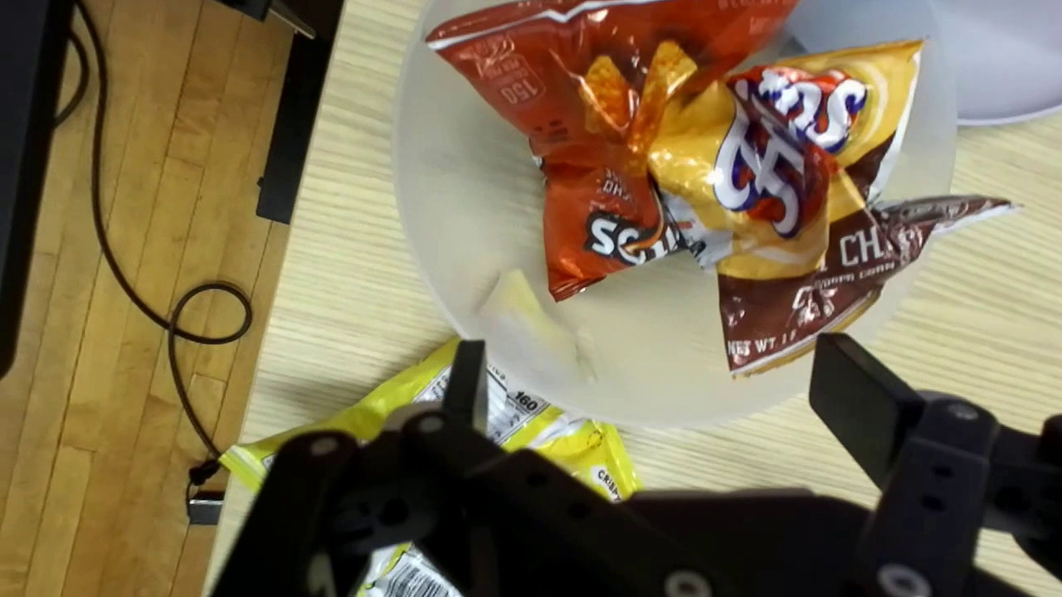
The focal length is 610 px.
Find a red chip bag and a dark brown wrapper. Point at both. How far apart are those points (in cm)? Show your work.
Red chip bag: pixel (577, 65), depth ≈ 19.5 cm
Dark brown wrapper: pixel (780, 309), depth ≈ 20.0 cm
Gap in the image plane ≈ 10.3 cm
Depth gap = 20.0 - 19.5 = 0.5 cm
Total distance = sqrt(gap in the image plane^2 + depth gap^2) = sqrt(10.3^2 + 0.5^2) = 10.3 cm
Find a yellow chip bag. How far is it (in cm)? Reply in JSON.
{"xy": [528, 424], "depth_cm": 26.9}
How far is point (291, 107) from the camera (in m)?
0.915
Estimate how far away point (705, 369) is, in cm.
27.1
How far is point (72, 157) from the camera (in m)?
0.932
